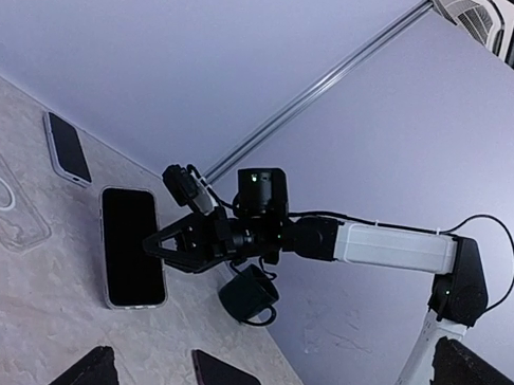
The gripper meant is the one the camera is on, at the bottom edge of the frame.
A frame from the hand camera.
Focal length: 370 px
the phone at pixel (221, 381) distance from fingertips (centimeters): 43.3
